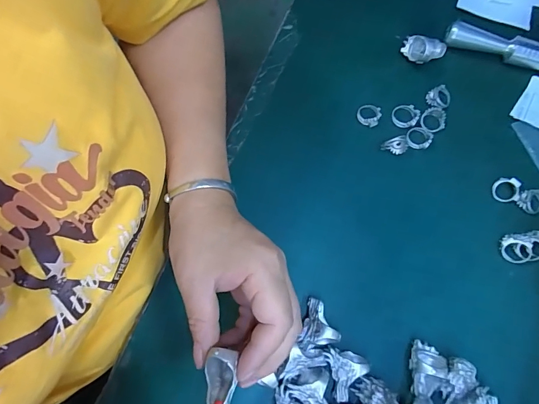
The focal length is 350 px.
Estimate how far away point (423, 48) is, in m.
0.332
